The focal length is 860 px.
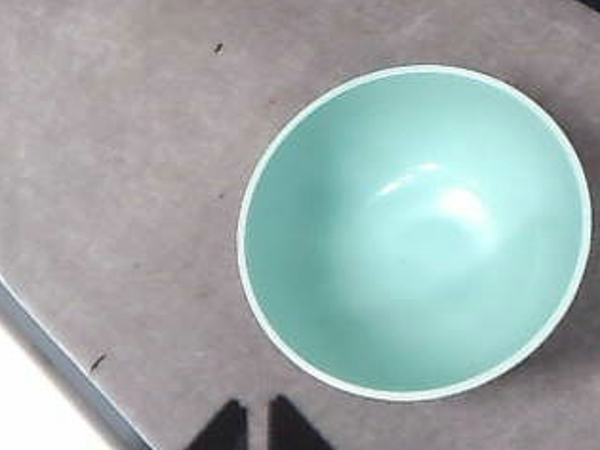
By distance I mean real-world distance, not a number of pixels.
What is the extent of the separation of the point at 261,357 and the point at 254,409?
0.021m

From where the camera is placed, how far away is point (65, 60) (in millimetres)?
438

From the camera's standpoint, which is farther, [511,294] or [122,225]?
[122,225]

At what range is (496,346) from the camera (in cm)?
29.2

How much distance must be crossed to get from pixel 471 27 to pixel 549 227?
112 mm

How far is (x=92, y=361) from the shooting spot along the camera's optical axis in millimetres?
374

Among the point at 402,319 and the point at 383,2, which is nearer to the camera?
the point at 402,319

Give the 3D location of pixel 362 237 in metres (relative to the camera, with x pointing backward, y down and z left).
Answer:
(-0.351, 0.005, -0.026)

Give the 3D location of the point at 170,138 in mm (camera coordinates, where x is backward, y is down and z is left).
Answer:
(-403, -41, 61)

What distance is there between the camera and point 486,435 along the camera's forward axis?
0.319m

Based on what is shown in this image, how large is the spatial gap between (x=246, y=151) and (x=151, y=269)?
0.069 meters

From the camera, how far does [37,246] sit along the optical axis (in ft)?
1.326

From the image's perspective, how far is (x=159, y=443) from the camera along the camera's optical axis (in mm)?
353

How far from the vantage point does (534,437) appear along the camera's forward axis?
0.314 m

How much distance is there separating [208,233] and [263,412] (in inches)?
3.29

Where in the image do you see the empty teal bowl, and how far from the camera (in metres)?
(414, 229), 0.349 metres

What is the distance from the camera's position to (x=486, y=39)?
371 millimetres

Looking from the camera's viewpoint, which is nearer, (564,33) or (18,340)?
(564,33)
